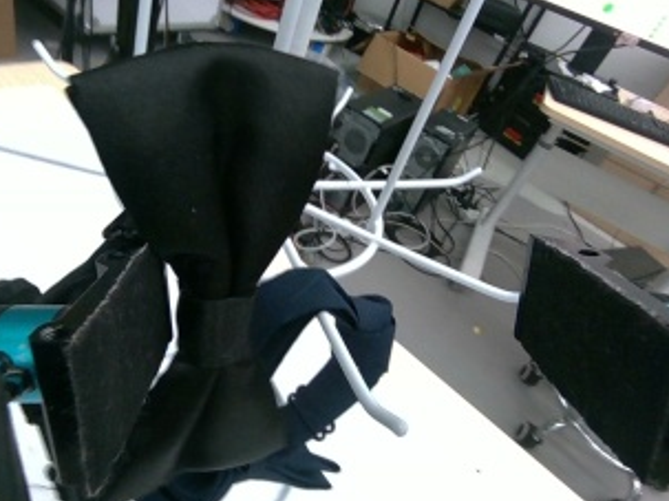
whats closer to the camera the spot at <636, 380> or the white prong near <354, 380>
Answer:
The spot at <636, 380>.
Next, the distance between the spot at <391, 38> and the white prong near <354, 380>.
Answer:
263cm.
Distance from the spot at <354, 122> to the spot at <612, 228>?
Answer:
142cm.
I'm trying to figure out if the spot at <354, 122> or the spot at <376, 20> is closer to the camera. Which?
Answer:
The spot at <354, 122>.
depth from camera for the spot at <612, 228>
Answer:
225cm.
the depth at the spot at <665, 402>?
Answer:
7cm.
The spot at <418, 171> vs the spot at <391, 38>, which is nearer the lens?
Answer:
The spot at <418, 171>.
